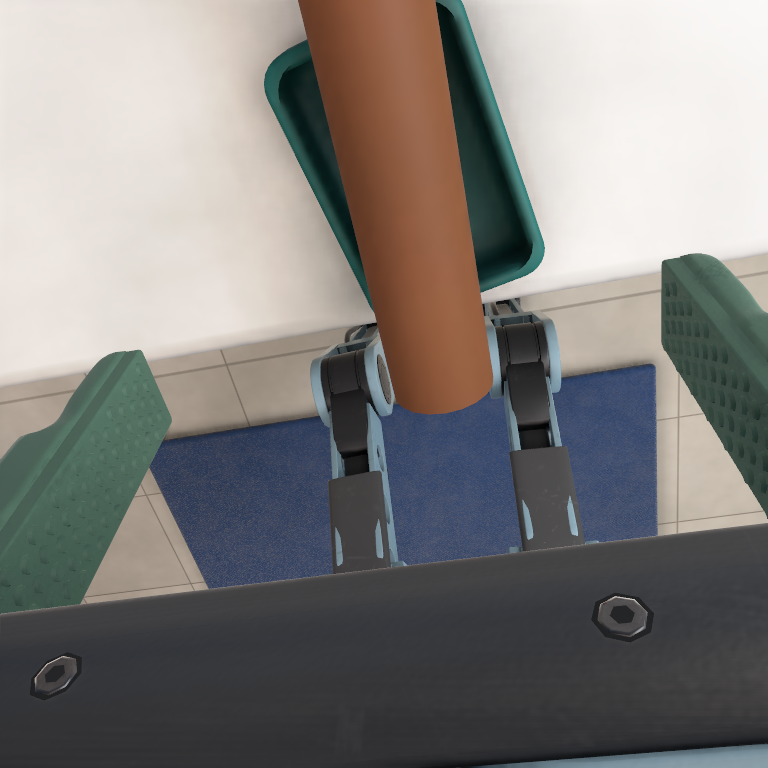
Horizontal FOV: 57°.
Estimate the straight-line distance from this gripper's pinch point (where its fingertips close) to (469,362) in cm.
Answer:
13.2

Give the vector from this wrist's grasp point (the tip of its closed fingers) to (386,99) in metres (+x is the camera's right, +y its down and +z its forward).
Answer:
(-0.002, -0.083, 0.073)

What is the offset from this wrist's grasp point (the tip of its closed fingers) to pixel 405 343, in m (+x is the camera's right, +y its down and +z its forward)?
(0.006, -0.008, 0.122)

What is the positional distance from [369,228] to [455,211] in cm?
3.2

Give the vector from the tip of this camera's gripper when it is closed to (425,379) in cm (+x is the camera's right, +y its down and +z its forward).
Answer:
(1.4, 0.6, 12.9)

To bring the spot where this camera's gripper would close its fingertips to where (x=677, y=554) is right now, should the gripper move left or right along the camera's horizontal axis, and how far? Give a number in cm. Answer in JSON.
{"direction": "right", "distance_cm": 2.3}

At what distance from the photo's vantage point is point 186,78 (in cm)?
29.1

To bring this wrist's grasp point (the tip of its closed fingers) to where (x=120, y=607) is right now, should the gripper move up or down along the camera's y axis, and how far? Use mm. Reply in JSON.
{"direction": "down", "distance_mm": 30}

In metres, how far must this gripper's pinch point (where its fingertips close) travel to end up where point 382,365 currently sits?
0.769

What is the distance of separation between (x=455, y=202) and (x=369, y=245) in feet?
0.114

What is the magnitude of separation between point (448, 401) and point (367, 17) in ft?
0.467

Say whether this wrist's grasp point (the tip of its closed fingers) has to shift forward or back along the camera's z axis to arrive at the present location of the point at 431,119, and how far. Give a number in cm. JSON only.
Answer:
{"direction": "forward", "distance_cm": 8.1}

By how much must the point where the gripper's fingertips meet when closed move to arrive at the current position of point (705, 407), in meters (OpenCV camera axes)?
(0.055, 0.012, -0.027)

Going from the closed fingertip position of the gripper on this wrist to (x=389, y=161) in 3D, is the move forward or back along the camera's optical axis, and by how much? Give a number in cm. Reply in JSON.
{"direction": "forward", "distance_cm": 8.3}

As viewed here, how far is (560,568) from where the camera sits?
0.206ft

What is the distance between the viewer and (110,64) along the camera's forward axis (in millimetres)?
289

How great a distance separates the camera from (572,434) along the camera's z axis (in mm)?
1473

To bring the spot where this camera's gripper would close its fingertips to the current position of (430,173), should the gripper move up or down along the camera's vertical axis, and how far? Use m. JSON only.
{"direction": "up", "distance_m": 0.064}

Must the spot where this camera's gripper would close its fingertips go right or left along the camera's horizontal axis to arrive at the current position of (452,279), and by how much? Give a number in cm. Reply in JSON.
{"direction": "right", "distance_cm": 2.3}

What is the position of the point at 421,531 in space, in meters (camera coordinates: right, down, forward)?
(0.087, 0.343, 1.633)
